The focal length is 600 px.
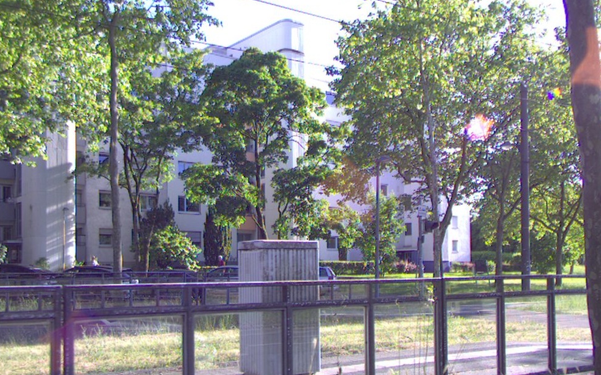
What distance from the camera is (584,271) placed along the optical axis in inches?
188

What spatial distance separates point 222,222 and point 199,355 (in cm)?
3843

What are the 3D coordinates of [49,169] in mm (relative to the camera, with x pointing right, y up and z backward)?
(-16145, 1172, -37649)

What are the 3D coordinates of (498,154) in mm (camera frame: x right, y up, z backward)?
(11908, 1804, -38438)

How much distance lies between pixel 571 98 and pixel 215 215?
38.1m

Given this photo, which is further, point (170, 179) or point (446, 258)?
point (446, 258)

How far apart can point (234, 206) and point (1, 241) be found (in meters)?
14.1

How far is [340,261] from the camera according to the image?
5381cm

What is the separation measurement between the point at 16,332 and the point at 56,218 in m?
29.2

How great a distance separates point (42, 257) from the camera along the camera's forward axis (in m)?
36.5

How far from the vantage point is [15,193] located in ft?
130

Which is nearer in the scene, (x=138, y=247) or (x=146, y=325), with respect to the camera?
(x=146, y=325)

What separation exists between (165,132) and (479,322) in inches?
905

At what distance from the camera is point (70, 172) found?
120 feet

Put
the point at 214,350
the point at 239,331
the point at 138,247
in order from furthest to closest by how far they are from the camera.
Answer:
the point at 138,247
the point at 214,350
the point at 239,331

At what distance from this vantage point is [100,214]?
43993 millimetres

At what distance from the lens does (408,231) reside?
219 feet

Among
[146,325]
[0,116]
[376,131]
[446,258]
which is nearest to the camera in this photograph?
[146,325]

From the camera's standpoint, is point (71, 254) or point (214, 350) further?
point (71, 254)

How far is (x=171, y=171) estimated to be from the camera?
159 feet

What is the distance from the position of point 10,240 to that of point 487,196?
3499 cm

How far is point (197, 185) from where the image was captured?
1566 inches

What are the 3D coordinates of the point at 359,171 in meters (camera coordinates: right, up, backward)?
(3.34, 0.86, -35.87)
